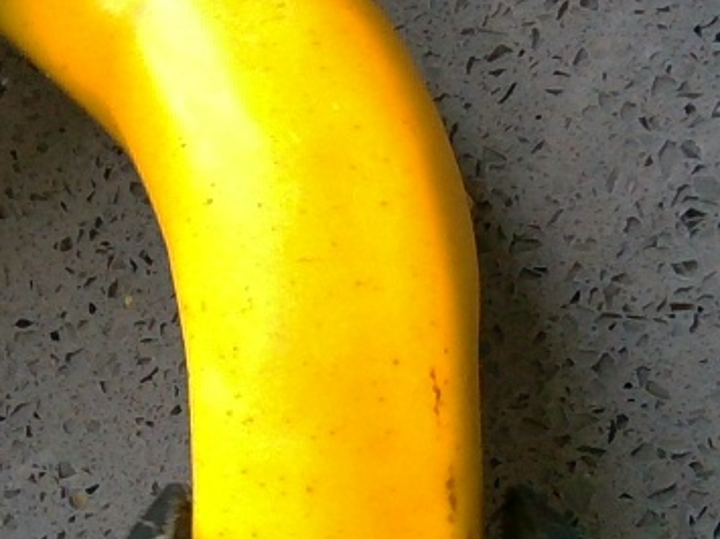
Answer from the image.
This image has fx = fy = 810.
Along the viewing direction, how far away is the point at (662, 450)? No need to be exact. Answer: Roughly 11 cm.
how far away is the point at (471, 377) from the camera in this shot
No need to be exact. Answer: Roughly 8 cm.
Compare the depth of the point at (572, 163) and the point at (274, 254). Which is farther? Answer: The point at (572, 163).
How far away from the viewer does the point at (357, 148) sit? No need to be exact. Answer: Roughly 8 cm.
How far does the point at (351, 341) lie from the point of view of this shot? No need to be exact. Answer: Roughly 8 cm.
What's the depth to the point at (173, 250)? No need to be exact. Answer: Roughly 9 cm.
